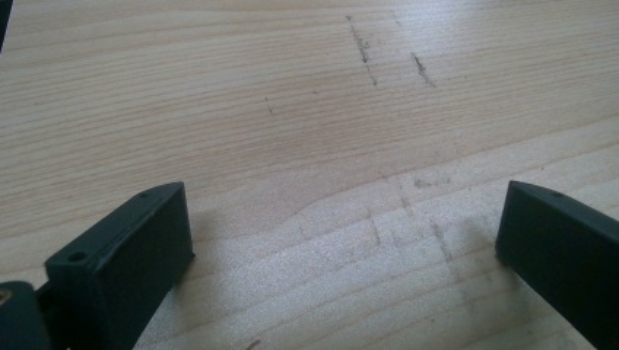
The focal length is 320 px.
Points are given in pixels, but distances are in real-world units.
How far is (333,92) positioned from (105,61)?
0.320 ft

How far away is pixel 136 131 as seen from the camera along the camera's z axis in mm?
117

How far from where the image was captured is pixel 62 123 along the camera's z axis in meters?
0.120

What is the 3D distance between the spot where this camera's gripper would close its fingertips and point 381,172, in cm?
1.8

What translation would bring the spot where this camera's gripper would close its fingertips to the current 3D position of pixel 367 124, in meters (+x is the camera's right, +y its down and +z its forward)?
(0.011, -0.026, 0.004)

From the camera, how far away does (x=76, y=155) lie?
113 mm

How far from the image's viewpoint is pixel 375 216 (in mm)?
102

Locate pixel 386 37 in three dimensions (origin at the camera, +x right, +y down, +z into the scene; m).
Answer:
(0.033, -0.060, 0.138)

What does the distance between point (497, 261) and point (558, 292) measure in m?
0.028

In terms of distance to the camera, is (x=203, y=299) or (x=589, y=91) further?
(x=589, y=91)

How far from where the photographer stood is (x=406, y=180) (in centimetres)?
10.8

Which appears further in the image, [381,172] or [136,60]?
[136,60]

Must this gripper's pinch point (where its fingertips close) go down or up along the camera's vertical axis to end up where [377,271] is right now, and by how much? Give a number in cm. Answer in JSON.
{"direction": "down", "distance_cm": 2.2}

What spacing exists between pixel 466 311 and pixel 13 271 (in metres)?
0.135

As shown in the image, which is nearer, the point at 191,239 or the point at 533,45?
the point at 191,239

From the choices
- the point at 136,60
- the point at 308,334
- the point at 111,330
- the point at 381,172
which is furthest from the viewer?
the point at 136,60

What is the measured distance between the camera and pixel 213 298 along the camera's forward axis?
9.2 centimetres

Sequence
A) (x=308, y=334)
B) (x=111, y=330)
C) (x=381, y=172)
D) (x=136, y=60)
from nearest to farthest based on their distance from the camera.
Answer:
(x=111, y=330) → (x=308, y=334) → (x=381, y=172) → (x=136, y=60)

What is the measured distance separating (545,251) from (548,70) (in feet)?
0.315

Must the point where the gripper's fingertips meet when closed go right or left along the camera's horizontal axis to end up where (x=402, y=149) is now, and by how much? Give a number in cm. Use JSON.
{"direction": "right", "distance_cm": 2.3}

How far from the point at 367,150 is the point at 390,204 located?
0.021 metres

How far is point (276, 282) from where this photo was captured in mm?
93

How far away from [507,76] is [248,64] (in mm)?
106

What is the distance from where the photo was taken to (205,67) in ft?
0.430

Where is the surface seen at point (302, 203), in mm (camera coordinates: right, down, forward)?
(-3, 9, 104)

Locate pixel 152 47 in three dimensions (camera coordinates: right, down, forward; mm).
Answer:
(-69, -55, 137)

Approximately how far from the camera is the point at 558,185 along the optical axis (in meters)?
0.106
